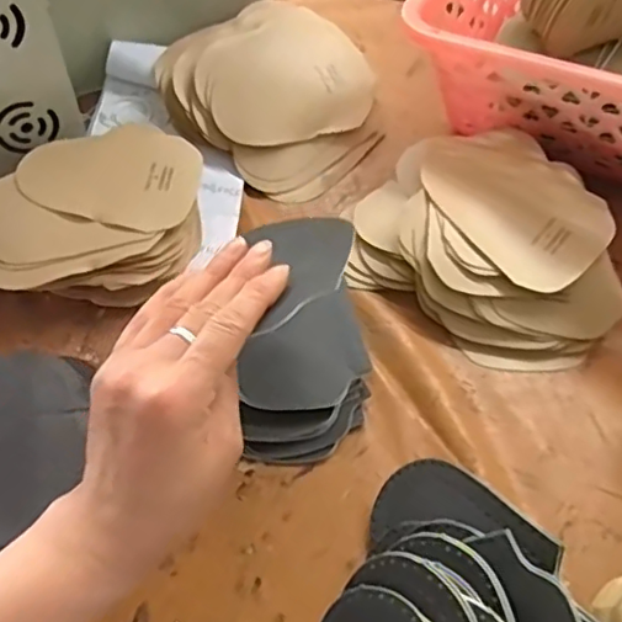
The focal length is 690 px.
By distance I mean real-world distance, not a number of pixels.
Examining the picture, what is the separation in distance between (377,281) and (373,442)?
11.8 cm

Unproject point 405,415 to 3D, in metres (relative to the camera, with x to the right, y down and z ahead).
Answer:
(0.061, 0.067, 0.458)

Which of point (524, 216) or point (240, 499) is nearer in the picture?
point (240, 499)

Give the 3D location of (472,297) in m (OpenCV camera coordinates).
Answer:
(0.108, -0.010, 0.476)

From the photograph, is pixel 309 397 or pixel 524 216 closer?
pixel 309 397

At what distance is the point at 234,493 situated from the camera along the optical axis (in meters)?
0.431

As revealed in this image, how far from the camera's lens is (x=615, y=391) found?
0.470 meters

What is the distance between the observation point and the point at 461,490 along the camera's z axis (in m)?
0.380

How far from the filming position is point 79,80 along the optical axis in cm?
58.1

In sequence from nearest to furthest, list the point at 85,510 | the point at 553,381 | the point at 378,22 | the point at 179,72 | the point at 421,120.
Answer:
the point at 85,510 < the point at 553,381 < the point at 179,72 < the point at 421,120 < the point at 378,22

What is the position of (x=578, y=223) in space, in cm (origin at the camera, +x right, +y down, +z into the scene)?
(18.3, -6.1, 48.7)

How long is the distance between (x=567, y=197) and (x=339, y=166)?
0.580ft

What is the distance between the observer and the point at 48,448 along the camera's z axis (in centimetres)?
41.9

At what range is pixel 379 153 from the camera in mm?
578

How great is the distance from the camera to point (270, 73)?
0.549m

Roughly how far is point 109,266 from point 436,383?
23.3 centimetres

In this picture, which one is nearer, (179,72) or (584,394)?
(584,394)

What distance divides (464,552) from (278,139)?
1.156 ft

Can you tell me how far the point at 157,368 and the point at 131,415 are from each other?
23 mm

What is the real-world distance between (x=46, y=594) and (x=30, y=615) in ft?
0.035

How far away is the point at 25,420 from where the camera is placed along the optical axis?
423mm

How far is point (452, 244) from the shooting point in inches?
18.79

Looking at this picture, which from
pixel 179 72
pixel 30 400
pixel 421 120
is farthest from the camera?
pixel 421 120
